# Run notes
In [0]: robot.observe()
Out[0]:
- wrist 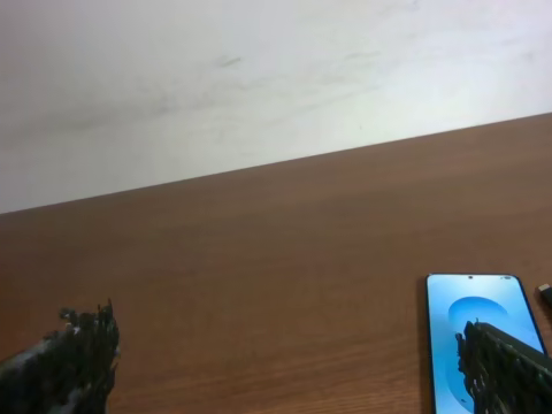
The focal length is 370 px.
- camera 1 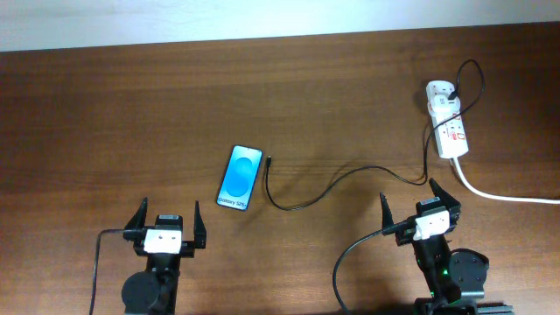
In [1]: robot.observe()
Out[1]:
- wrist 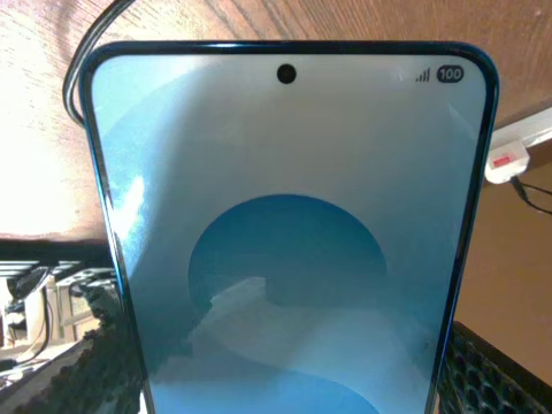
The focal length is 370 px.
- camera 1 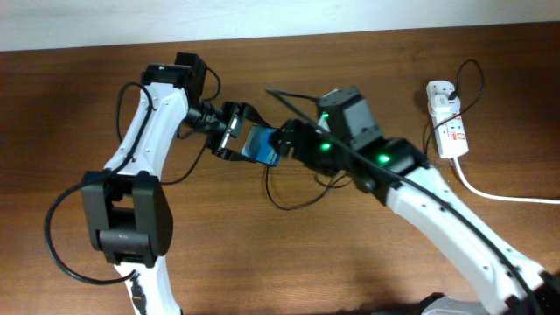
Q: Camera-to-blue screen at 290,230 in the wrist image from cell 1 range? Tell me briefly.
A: Approximately 0.079 m.
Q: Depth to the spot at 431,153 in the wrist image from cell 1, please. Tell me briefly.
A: It's roughly 0.070 m from the lens.
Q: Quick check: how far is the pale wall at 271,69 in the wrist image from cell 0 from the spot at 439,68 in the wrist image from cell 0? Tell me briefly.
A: Roughly 0.258 m.
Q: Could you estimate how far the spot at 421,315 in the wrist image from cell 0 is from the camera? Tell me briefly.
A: Its depth is about 0.302 m.
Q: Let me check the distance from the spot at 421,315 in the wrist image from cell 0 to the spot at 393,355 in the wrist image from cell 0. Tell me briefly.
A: I'd say 0.046 m.
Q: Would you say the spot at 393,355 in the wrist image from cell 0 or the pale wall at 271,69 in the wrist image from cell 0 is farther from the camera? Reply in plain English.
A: the pale wall at 271,69 in the wrist image from cell 0
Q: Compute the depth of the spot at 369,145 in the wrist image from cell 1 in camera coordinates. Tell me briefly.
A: Estimated at 0.071 m.
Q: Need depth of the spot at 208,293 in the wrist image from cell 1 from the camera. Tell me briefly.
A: Close to 0.085 m.
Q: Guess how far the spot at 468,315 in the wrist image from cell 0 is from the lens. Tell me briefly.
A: 0.283 m or so.
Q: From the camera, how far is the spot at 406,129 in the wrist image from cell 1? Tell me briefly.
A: Around 0.069 m.
